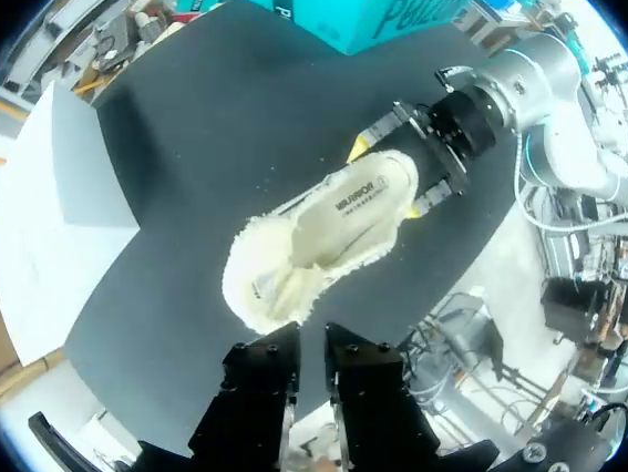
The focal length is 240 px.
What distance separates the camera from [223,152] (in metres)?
0.270

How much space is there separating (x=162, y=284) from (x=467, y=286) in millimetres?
1390

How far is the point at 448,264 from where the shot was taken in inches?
11.88

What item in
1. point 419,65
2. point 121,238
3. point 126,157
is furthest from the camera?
point 419,65

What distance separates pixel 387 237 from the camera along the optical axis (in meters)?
0.241

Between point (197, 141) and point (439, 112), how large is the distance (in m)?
0.296

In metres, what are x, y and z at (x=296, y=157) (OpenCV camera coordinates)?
(-0.022, -0.097, 0.280)

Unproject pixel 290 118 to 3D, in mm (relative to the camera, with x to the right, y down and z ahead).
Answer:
(-30, -155, 279)

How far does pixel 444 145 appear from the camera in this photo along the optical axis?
218 millimetres

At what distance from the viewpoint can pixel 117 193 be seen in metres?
0.236

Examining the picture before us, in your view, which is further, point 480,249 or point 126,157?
point 480,249

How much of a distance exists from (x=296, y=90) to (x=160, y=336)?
1.298 ft

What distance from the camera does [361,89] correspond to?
0.949ft

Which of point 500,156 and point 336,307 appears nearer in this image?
point 336,307

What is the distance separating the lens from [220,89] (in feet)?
0.881

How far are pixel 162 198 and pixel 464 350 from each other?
3.725 ft

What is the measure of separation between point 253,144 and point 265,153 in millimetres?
21

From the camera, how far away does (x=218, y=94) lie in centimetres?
26.8

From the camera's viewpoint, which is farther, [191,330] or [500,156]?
[500,156]

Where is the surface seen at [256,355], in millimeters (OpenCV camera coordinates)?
(-23, 47, 81)

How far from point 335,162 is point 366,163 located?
0.152 feet

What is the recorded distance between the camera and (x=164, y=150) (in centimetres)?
26.0

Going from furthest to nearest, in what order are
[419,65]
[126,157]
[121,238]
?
[419,65] → [126,157] → [121,238]
